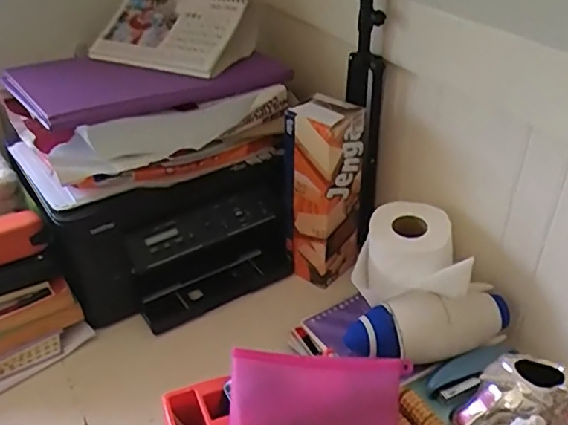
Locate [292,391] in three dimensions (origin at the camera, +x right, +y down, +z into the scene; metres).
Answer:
(0.009, 0.180, 0.573)

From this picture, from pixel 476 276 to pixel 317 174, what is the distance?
24.5cm

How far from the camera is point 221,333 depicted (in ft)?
2.77

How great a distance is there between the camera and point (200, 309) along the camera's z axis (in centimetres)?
83.4

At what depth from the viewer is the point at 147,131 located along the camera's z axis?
768 mm

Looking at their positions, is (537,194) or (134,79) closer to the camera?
(537,194)

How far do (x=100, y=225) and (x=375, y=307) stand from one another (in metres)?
0.36

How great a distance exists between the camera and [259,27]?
0.95 metres

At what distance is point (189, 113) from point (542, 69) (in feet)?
1.45

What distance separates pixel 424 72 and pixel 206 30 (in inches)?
12.97

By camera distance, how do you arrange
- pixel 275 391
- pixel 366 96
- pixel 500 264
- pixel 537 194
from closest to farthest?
pixel 275 391 → pixel 537 194 → pixel 500 264 → pixel 366 96

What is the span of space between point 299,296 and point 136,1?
55.5 cm

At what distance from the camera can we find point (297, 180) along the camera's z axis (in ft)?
2.61

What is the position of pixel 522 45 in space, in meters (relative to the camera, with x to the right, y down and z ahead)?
(0.246, -0.172, 0.606)

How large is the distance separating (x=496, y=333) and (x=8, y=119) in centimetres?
70.9

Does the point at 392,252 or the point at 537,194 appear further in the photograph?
the point at 392,252

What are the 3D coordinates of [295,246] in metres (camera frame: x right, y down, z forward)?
(0.017, 0.051, 0.863)

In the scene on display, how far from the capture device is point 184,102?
2.567ft

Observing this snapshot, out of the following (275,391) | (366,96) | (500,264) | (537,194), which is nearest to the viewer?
(275,391)

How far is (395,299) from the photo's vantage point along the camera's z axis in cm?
70.5

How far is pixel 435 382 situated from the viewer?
0.66 meters

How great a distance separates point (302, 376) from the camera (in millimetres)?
578

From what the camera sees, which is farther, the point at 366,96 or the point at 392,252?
the point at 366,96
